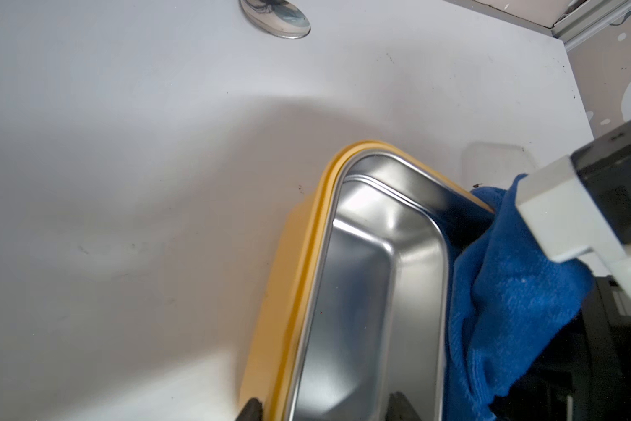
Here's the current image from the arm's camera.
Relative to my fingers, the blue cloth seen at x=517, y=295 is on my right.
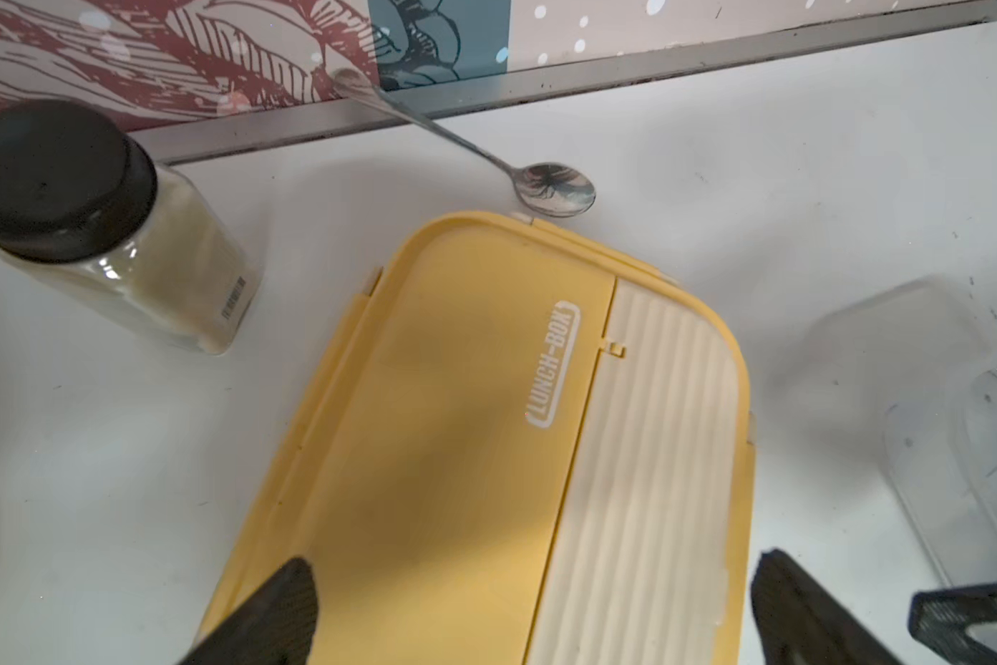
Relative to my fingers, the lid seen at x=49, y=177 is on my left.
